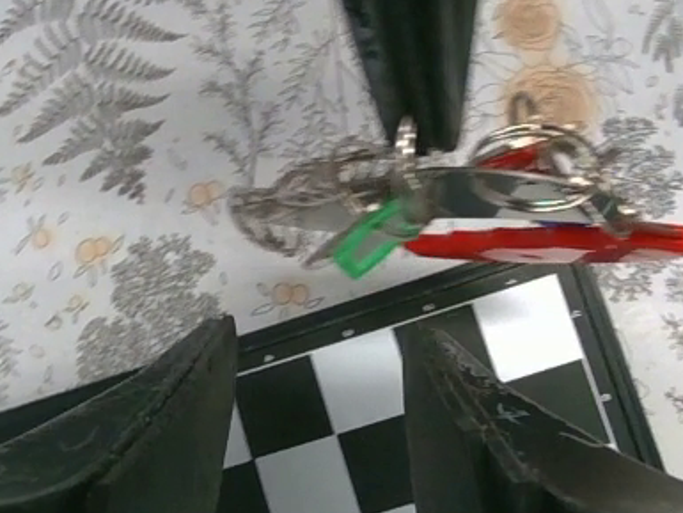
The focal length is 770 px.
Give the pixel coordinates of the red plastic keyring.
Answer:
(552, 242)

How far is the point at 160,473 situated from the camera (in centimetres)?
8.8

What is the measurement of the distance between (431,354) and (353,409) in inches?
7.77

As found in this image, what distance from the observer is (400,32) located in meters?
0.119

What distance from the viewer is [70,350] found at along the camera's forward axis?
0.354m

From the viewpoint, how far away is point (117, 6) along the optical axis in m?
0.369

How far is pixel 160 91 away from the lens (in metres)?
0.363

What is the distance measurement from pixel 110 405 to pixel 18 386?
0.945 feet

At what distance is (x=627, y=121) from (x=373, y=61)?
0.825ft

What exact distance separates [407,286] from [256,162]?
0.093 metres

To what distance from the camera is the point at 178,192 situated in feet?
1.172

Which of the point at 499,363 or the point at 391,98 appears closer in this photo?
the point at 391,98

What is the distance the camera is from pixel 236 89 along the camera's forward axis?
1.179ft

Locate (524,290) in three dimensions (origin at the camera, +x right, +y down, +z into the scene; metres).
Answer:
(0.076, 0.014, 0.319)

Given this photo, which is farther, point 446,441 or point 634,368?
point 634,368

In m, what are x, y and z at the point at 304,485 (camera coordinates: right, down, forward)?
(-0.016, 0.095, 0.318)

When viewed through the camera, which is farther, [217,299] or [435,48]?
[217,299]

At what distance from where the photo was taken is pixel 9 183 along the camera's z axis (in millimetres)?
365
